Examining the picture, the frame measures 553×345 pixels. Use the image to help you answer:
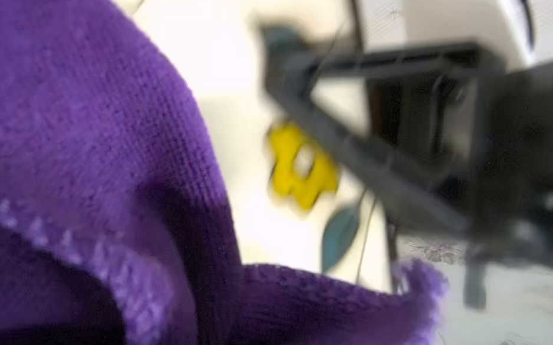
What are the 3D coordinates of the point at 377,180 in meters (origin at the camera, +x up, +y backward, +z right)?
(-0.002, -0.147, 0.033)

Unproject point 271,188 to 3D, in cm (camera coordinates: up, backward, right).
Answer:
(-0.5, -13.7, -0.3)

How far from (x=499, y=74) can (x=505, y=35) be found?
0.028 metres

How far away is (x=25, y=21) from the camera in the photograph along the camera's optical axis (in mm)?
59

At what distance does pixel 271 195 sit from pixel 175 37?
2.27 inches

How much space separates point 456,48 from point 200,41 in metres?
0.096

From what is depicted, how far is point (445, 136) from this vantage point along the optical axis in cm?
15.8

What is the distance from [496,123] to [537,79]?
0.019 metres

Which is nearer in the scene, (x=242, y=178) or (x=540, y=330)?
(x=242, y=178)

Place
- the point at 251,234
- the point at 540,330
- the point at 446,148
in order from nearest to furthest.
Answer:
the point at 251,234, the point at 446,148, the point at 540,330

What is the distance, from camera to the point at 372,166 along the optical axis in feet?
0.476

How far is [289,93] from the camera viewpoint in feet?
0.448

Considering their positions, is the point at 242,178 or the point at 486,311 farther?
the point at 486,311

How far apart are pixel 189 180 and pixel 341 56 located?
0.086 metres

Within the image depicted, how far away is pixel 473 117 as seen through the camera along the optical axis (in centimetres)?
15.4

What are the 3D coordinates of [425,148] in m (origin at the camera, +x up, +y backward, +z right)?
(0.008, -0.157, 0.051)

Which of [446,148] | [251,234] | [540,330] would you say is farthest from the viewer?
[540,330]

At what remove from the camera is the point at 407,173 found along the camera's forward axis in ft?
0.489

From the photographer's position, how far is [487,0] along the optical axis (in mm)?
180

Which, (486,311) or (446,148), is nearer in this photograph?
(446,148)

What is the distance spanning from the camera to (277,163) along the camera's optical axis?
13.8 centimetres

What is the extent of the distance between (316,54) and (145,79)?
0.263 ft

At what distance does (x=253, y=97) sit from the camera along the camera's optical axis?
13.1 centimetres
